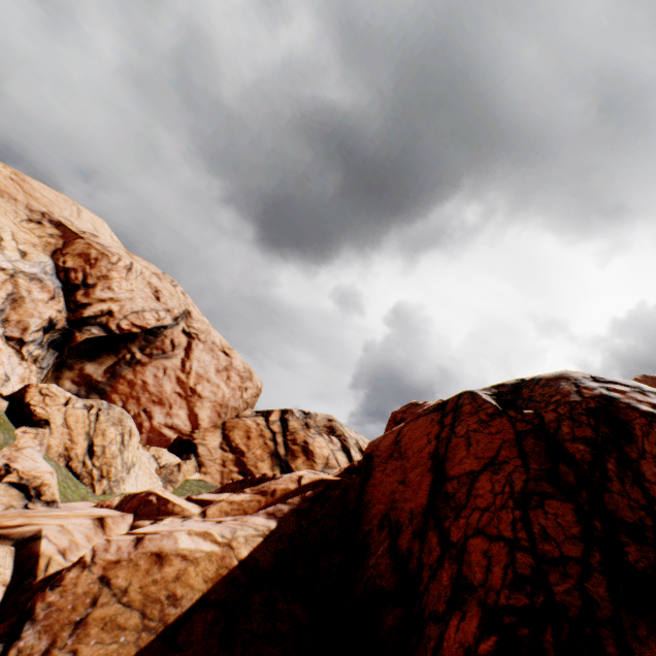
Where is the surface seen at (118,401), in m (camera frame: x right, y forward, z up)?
(-21.42, 33.71, -7.56)

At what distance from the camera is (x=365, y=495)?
48.1ft

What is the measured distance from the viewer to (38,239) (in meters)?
31.6

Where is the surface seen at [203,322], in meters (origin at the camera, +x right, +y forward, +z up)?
(-16.00, 42.50, 0.69)

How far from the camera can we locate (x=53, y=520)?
42.2ft

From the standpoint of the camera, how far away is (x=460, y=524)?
10176 millimetres

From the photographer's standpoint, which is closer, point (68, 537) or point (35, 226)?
point (68, 537)

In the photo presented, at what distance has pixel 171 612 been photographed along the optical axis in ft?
29.6

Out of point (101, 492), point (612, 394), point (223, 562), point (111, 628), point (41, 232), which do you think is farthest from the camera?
point (41, 232)

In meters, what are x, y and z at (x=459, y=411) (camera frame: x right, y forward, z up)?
(5.77, 14.48, -3.65)

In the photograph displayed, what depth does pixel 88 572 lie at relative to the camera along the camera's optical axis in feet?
29.8

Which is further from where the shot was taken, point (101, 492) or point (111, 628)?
point (101, 492)

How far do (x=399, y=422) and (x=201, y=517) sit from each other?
37.9 ft

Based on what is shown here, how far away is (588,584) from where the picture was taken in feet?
25.2

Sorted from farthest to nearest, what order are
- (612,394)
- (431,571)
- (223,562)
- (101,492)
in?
(101,492) > (612,394) > (223,562) > (431,571)

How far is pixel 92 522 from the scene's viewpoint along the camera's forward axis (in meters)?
13.6

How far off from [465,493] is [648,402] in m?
7.30

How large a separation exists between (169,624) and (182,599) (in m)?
0.55

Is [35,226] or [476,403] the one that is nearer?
[476,403]

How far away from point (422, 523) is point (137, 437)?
24.5 meters

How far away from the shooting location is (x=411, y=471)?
544 inches

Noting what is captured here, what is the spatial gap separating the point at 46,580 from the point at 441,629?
38.4 ft

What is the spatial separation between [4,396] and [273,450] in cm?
2381
